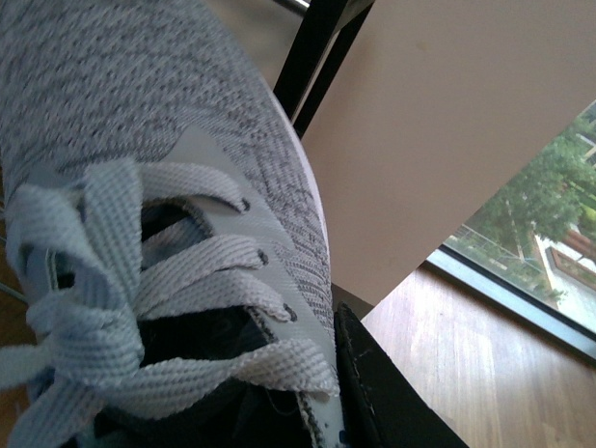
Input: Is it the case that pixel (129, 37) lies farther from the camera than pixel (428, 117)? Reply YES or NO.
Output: NO
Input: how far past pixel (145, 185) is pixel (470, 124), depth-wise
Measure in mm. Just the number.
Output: 344
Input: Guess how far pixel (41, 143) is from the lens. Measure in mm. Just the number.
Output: 84
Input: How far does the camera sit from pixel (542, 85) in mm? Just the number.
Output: 376
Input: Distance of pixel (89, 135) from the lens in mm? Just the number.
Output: 81
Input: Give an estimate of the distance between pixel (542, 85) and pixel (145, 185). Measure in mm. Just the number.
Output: 427
